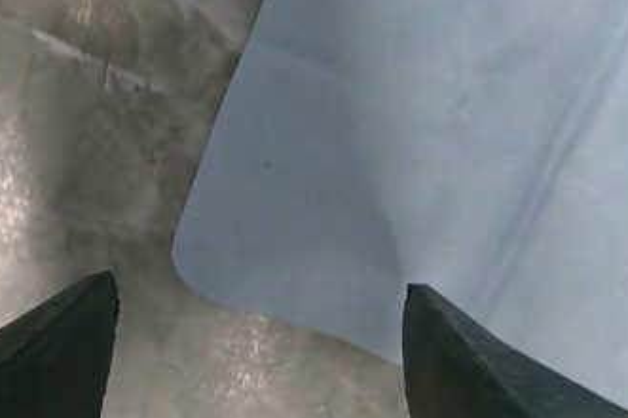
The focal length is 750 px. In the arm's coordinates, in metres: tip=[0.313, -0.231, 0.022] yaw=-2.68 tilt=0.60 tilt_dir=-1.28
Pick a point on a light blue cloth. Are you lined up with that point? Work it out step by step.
Light blue cloth: pixel (575, 35)
Spot straight below the gripper: (255, 278)
Offset right in the image ~ 0.066 m
Offset up in the image ~ 0.051 m
Image right, in the arm's axes = (cos(yaw), sin(yaw)) = (cos(-2.68), sin(-2.68)) = (-0.895, -0.445)
Image up, in the arm's axes = (-sin(yaw), cos(yaw)) = (0.445, -0.895)
Move = offset right * image right + offset up * image up = 0.066 * (-0.895, -0.445) + 0.051 * (0.445, -0.895) = (-0.036, -0.075) m
New position = tip + move = (0.313, -0.231) + (-0.036, -0.075) = (0.277, -0.306) m
Length of the move = sqrt((-0.036)**2 + (-0.075)**2) = 0.083 m
Lined up (within 0.02 m)? 0.083 >= 0.02, so no
